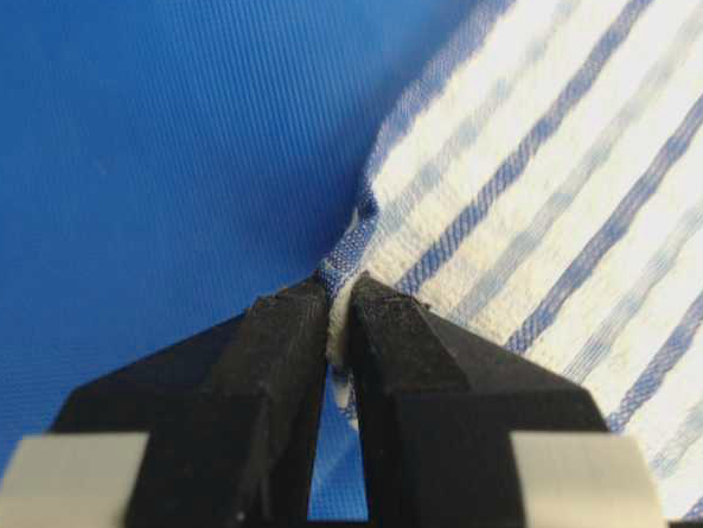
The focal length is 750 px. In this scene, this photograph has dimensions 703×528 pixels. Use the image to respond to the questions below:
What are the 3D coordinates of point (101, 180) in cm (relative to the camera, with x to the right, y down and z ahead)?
(-5.7, -1.9, 17.1)

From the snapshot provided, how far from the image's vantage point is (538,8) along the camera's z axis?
6.73 inches

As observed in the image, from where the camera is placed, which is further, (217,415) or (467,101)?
(467,101)

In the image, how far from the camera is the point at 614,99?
6.72 inches

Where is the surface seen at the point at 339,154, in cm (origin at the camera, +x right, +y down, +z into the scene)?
(-0.3, -2.4, 16.9)

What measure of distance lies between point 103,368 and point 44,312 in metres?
0.019

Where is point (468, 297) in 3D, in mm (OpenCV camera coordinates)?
(25, 7, 162)

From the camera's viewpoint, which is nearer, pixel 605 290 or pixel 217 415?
pixel 217 415

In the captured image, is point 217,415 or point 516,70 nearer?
point 217,415

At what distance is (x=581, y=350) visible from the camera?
0.161 metres

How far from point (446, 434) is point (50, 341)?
0.399ft

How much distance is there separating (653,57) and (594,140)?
2.5 centimetres

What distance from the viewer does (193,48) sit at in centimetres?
17.4

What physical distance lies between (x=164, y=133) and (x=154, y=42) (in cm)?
2.2

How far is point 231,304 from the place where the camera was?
0.166 metres

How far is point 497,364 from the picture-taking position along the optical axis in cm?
9.4

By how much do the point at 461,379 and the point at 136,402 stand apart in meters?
0.036

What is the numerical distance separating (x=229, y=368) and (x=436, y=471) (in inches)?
1.30

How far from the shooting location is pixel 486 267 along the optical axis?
0.534 ft

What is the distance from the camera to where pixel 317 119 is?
0.170 m

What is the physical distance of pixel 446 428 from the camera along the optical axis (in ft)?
0.238
